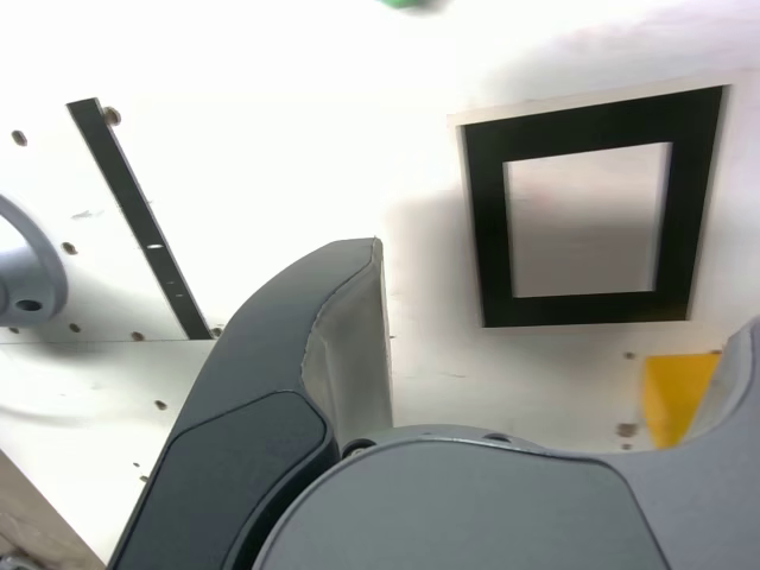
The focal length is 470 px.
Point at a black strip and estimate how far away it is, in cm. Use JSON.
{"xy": [86, 112], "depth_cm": 23.0}
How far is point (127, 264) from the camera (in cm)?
27.9
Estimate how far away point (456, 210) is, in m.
0.22
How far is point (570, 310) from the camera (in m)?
0.23
